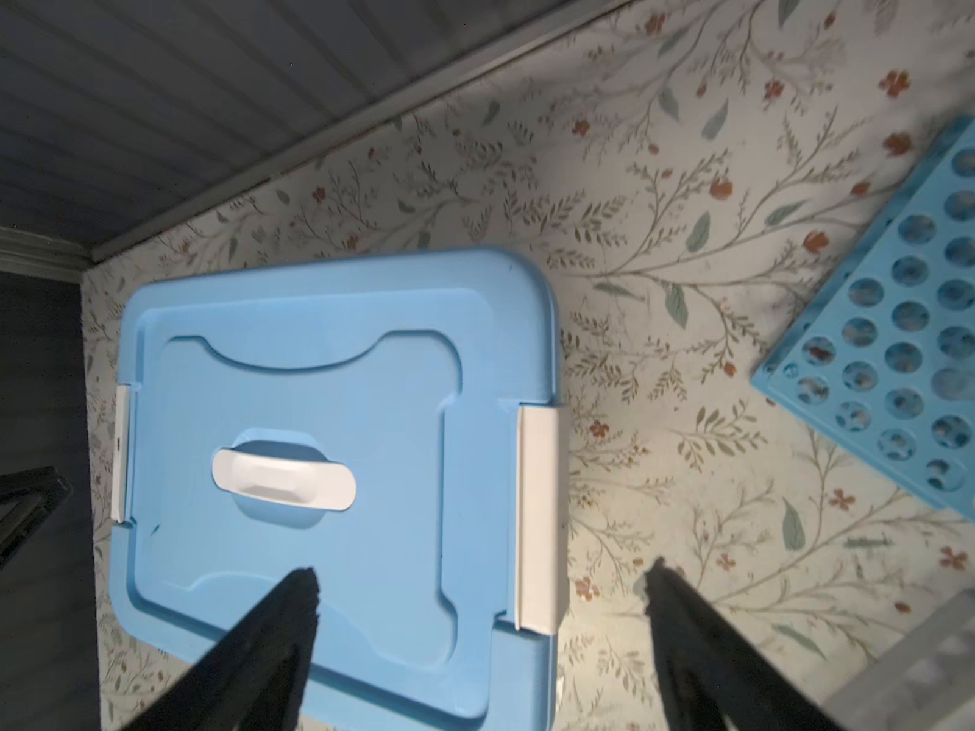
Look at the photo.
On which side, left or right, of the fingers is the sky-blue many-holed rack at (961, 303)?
right
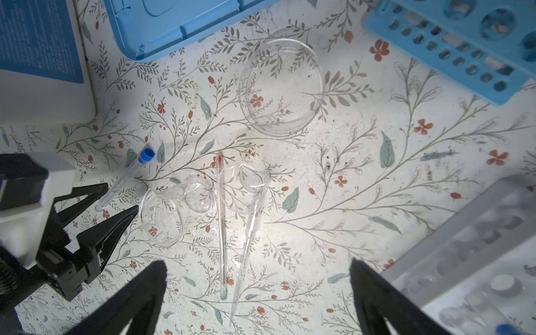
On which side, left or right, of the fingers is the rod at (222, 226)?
left
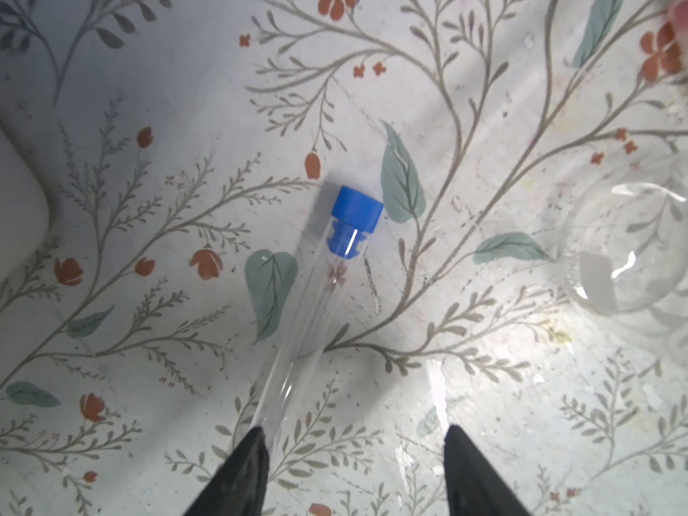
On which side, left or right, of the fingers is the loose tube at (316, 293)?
left
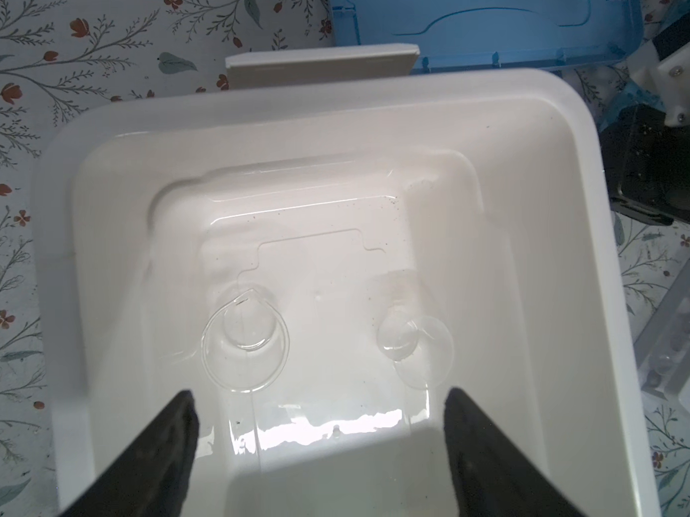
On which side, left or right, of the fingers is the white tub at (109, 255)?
left
